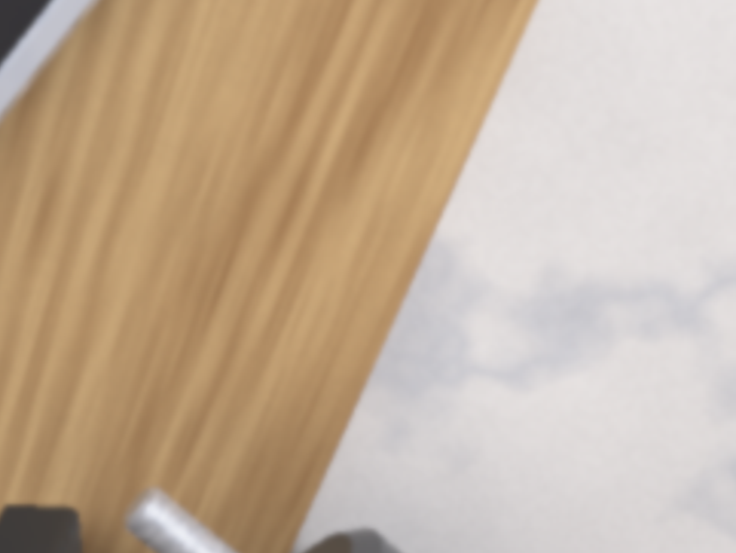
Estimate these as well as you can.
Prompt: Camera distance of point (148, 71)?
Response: Approximately 10.4 centimetres.

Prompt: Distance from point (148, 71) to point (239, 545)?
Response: I get 5.1 centimetres.

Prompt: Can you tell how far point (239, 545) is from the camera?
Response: Estimated at 12.7 centimetres.

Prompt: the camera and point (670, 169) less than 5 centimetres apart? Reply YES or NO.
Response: NO

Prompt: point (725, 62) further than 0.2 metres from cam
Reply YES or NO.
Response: NO

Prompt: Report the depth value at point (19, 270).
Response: Maybe 11.5 centimetres.

